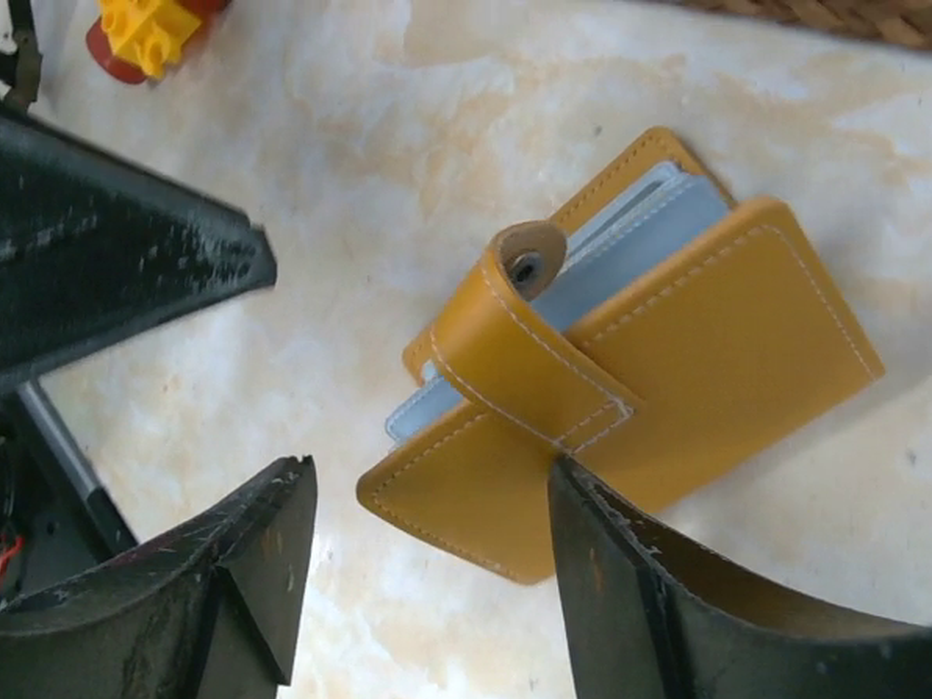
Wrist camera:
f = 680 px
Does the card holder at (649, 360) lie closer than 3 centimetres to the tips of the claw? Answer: Nope
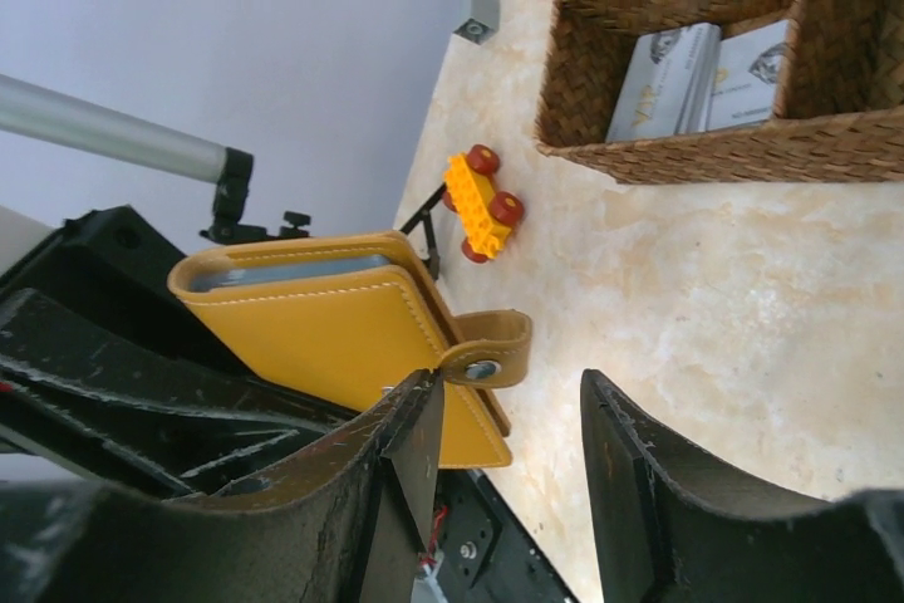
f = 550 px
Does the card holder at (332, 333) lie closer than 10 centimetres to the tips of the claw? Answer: Yep
